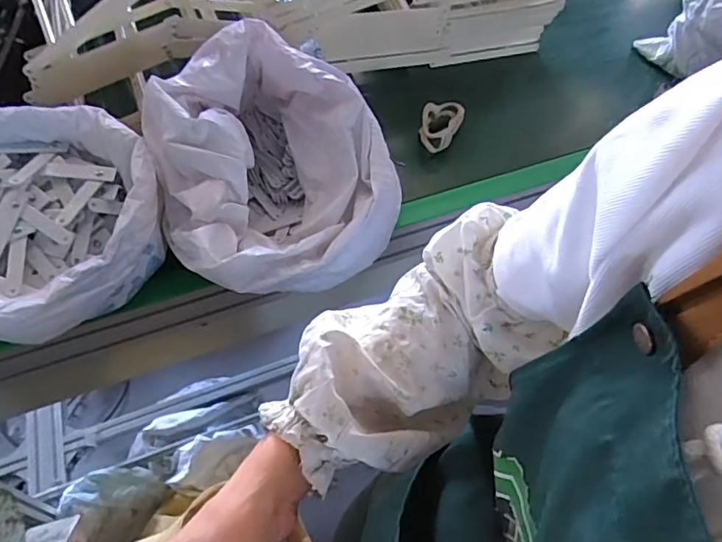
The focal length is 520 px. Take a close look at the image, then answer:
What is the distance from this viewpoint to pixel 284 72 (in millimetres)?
740

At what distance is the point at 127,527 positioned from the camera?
4.056ft

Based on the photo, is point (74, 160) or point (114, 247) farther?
point (74, 160)

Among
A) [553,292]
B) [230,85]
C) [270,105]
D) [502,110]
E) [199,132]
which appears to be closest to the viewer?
[553,292]

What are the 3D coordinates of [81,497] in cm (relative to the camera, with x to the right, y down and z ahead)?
(-61.5, 49.8, 114.7)

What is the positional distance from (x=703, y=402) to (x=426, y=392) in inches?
7.79

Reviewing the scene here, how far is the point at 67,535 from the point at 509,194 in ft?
2.398

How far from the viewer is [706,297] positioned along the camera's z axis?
0.185m

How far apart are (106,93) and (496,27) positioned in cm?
70.8

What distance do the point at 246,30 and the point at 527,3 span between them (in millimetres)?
525

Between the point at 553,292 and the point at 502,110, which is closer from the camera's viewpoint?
the point at 553,292

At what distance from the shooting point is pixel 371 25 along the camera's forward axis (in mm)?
898

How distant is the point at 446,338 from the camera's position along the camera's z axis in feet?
1.230

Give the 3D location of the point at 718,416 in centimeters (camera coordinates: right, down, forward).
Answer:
(12.7, 5.2, 18.5)

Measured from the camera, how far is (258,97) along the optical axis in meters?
0.840

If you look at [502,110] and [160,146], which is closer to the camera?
[160,146]

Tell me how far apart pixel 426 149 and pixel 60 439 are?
111.1 centimetres

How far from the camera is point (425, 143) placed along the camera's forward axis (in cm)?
84.6

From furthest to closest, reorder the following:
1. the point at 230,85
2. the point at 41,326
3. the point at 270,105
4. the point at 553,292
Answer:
the point at 270,105
the point at 230,85
the point at 41,326
the point at 553,292

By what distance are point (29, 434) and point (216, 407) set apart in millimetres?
446

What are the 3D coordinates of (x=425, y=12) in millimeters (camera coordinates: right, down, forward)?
(111, -447, 902)

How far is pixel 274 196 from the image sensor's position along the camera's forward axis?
0.778 meters

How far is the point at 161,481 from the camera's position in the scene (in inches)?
49.68
